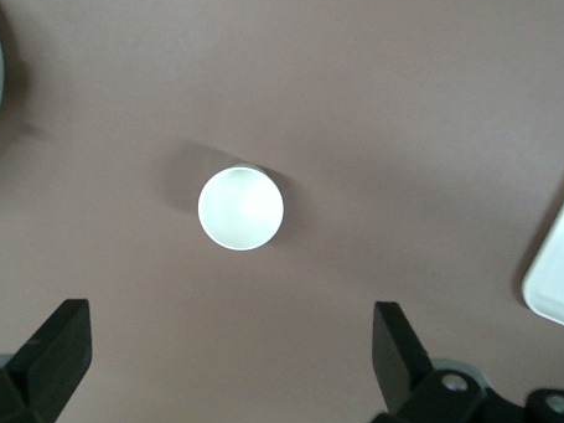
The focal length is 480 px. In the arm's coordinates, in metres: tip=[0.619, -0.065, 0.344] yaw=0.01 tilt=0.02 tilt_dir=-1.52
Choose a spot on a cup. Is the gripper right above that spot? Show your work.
Cup: at (242, 207)
Spot straight below the gripper: (250, 181)
Gap right in the image ~ -0.008 m
Gap up in the image ~ -0.026 m
Image right, in the arm's axes = (cos(yaw), sin(yaw)) = (cos(0.01), sin(0.01)) = (1.000, 0.010)
Image up, in the arm's axes = (-sin(yaw), cos(yaw)) = (-0.010, 1.000)
Move = gap right * image right + gap up * image up = -0.008 * (1.000, 0.010) + (-0.026) * (-0.010, 1.000) = (-0.008, -0.026) m
Target = tip + move = (0.619, -0.065) + (-0.008, -0.026) = (0.611, -0.091) m
Distance to move = sqrt((-0.008)**2 + (-0.026)**2) = 0.027 m
Lined up (within 0.02 m)? 0.027 >= 0.02, so no
